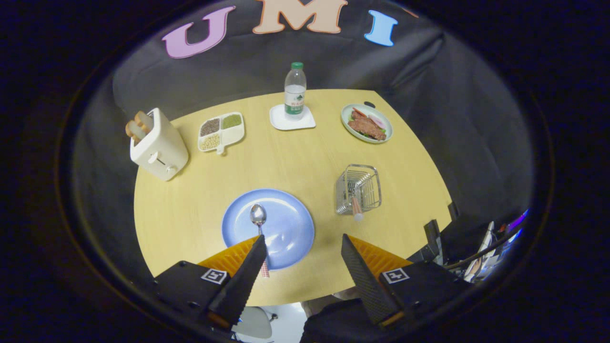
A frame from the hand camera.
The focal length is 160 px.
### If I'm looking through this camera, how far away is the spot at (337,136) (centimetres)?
The camera is 48.2 centimetres from the spot at (337,136).

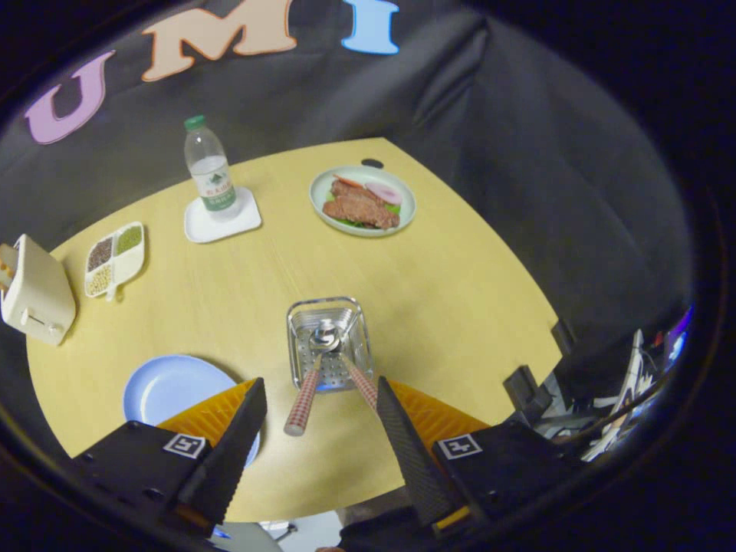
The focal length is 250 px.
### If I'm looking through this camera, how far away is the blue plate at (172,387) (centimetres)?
The camera is 22.4 centimetres from the blue plate at (172,387).

